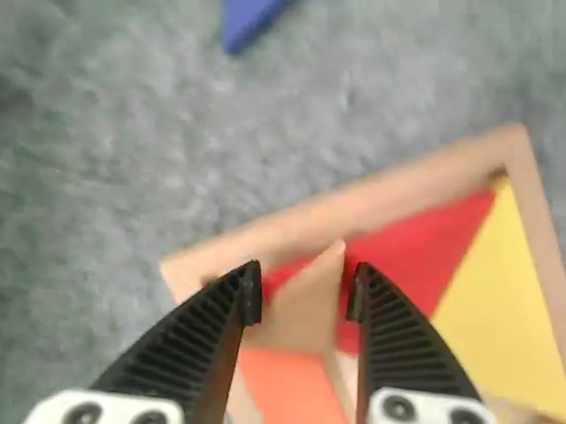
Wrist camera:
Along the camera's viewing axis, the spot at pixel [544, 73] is 5.1 in out.
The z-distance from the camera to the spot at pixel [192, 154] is 5.0 in.
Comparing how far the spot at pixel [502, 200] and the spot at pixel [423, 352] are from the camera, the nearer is the spot at pixel [423, 352].
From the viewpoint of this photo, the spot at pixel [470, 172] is 5.0 in away.
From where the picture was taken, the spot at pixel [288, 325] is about 5.1 in away.
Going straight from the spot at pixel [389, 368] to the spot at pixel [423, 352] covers 0.4 in.
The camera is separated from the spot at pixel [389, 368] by 3.3 in.
